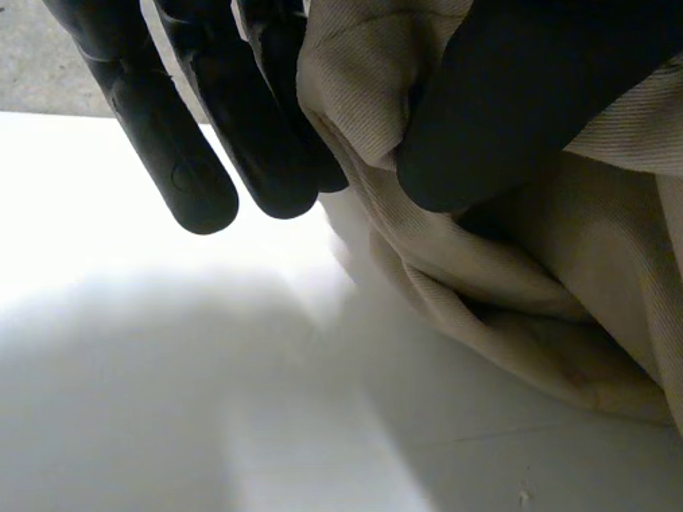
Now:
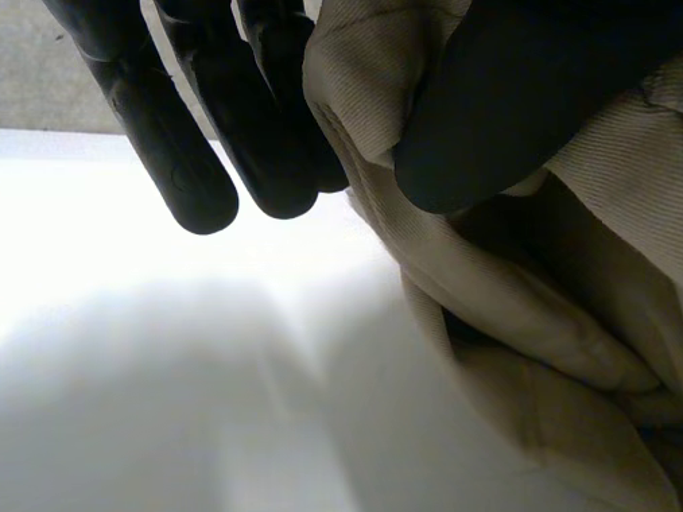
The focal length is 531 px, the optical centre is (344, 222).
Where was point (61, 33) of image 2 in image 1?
[4, 6]
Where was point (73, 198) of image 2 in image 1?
[9, 177]
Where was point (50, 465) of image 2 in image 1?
out of view
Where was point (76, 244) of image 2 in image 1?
[7, 223]
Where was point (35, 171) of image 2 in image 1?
out of view
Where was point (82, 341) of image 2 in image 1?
[3, 323]
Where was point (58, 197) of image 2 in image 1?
out of view
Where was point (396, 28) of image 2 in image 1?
moved
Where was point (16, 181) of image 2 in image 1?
out of view
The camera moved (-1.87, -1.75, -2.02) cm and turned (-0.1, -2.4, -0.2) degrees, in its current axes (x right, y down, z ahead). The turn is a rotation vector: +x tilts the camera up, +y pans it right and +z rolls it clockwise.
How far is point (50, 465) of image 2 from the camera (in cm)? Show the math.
In image 1: out of view, so can't triangulate
Estimated depth ≈ 25.4 cm
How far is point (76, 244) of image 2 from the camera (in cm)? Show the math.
In image 1: (7, 223)
Lens distortion: small
With the camera's turn undone = (7, 223) rotated by (0.1, 2.4, 0.2) degrees = (37, 221)
Parallax in x = 37 - 76 = -39 px
Pixels from centre = 37 - 344 = -307 px
Depth = (focal length × move right - pixels from centre × move ahead) / parallax = (531 × (-1.87) - (-307) × (-2.02)) / (-39) = (-992.97 - 620.14) / (-39) = -1613.11 / (-39) = 41.4 cm
